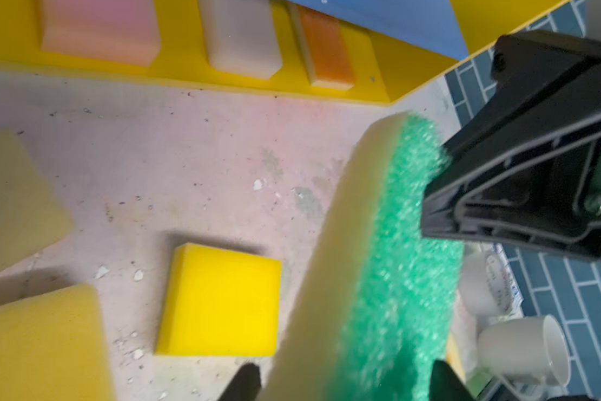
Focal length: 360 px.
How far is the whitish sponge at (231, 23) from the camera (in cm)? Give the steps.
Physical size ≈ 7.2 cm
Endpoints: (203, 29), (273, 16)
Size in the image = sqrt((273 - 203)^2 + (29 - 16)^2) = 71 px
Depth = focal length * physical size / size in the image = 360 * 7.2 / 71 = 36.5 cm
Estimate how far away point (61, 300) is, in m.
0.205
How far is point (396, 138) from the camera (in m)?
0.100
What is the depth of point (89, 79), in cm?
27.4
